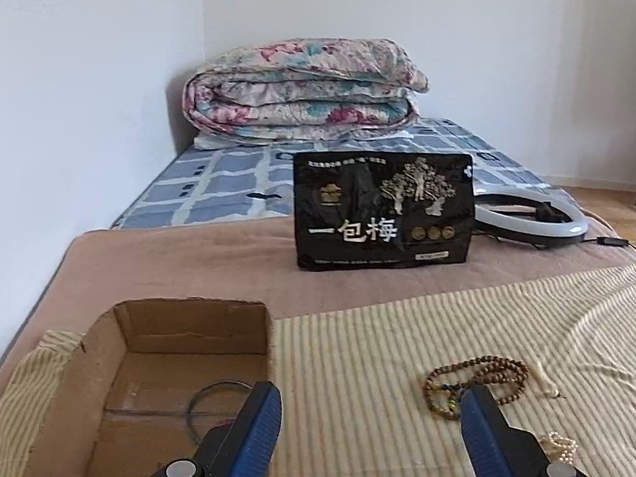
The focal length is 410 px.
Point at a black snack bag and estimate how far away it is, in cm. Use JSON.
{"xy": [364, 210], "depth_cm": 50.6}
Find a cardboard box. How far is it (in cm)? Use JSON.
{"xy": [115, 425], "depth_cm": 28.9}
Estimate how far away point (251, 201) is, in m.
0.744
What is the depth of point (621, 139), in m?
1.815
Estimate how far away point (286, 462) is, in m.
0.288
